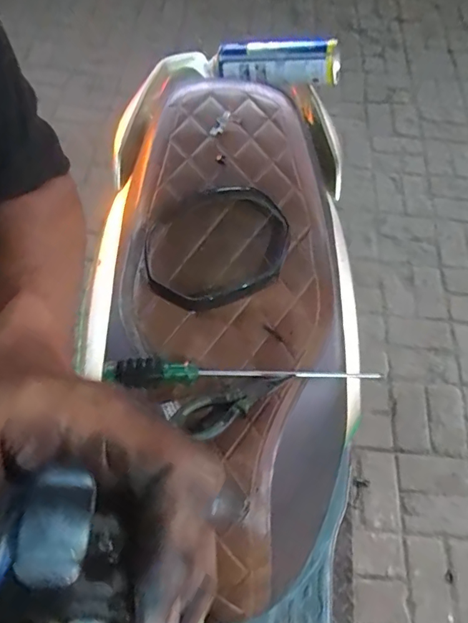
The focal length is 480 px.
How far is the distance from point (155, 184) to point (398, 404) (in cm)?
107.5

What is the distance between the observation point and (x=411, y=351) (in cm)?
149.2

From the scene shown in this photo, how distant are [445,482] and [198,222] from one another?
108.6cm

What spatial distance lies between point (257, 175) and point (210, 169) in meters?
0.065

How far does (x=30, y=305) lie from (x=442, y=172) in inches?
77.76

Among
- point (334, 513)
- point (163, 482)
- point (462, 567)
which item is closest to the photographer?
point (163, 482)

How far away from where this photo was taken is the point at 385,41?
2081 mm

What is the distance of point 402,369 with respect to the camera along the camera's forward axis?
1.461 meters

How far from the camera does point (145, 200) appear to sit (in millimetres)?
655

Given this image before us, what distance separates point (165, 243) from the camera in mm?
636

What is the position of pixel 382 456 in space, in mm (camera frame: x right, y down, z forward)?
(420, 410, 1349)

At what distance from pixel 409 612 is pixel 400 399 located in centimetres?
54.6

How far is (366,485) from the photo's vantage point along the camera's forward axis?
4.269 feet

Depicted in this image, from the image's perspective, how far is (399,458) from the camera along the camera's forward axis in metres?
1.350

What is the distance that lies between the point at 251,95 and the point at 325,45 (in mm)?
133

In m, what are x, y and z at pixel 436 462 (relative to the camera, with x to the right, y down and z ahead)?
(0.568, 0.425, 1.341)

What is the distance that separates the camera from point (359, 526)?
1.238m

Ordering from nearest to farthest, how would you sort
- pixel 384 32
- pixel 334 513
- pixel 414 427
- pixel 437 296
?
pixel 334 513, pixel 414 427, pixel 437 296, pixel 384 32

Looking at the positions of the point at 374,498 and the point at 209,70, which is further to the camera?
the point at 374,498

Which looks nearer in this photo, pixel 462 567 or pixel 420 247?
pixel 462 567

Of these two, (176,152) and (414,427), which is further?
(414,427)

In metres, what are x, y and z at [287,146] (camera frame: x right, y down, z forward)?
(0.078, -0.241, 0.695)

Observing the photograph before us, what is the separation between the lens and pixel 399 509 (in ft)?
4.183
